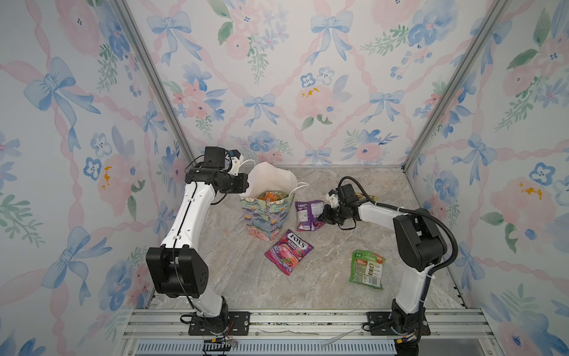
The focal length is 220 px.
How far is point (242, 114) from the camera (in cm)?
102.3
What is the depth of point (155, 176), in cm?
90.8
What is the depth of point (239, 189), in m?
0.733
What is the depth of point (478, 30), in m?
0.767
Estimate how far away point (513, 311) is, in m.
0.670
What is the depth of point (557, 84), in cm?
56.4
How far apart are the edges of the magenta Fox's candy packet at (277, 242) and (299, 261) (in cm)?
11.5
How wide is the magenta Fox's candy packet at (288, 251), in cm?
16.0
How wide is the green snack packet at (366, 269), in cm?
12.6
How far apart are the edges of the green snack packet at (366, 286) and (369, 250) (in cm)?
14.3
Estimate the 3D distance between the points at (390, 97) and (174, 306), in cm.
119.6
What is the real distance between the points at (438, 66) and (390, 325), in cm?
97.2
